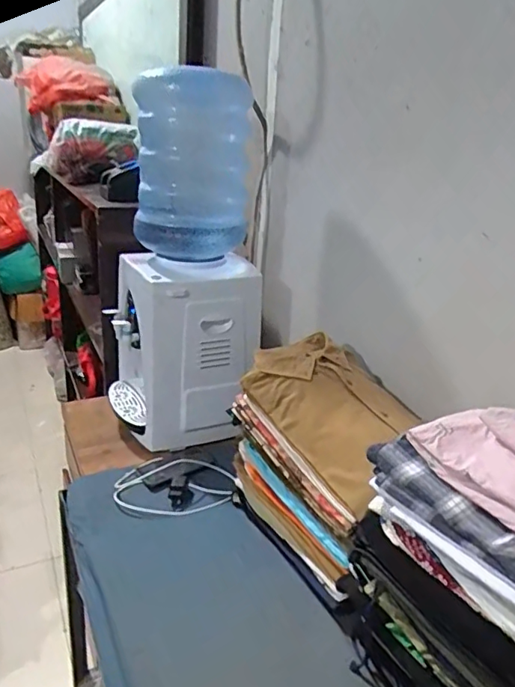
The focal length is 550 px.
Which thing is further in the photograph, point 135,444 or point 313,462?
point 135,444

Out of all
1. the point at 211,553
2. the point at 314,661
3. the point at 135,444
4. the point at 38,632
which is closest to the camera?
the point at 314,661

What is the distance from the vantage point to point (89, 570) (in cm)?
98.2

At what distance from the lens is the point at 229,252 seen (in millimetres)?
1326

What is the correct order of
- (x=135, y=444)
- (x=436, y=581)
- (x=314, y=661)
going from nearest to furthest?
(x=436, y=581)
(x=314, y=661)
(x=135, y=444)

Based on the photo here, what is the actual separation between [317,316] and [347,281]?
118mm

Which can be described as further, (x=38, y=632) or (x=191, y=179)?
(x=38, y=632)

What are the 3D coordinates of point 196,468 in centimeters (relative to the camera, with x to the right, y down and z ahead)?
(-13.6, 28.0, 121.9)

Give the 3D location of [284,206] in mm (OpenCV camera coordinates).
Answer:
(73, -363, 1448)

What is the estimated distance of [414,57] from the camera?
108.6cm

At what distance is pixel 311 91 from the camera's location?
4.080 ft

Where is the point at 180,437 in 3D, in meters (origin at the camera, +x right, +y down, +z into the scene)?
(-0.189, 0.229, 1.328)

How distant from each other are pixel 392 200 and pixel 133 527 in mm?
946

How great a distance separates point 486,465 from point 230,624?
1.854ft

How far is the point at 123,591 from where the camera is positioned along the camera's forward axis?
3.205 feet

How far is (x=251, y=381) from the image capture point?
1.019 m

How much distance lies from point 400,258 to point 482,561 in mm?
882

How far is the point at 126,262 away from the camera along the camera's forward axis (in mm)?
1345

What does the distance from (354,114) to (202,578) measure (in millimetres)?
980

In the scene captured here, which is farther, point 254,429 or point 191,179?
point 191,179

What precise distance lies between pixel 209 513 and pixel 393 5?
3.392 ft

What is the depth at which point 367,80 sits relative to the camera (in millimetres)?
1087

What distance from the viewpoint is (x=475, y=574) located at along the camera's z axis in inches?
22.93
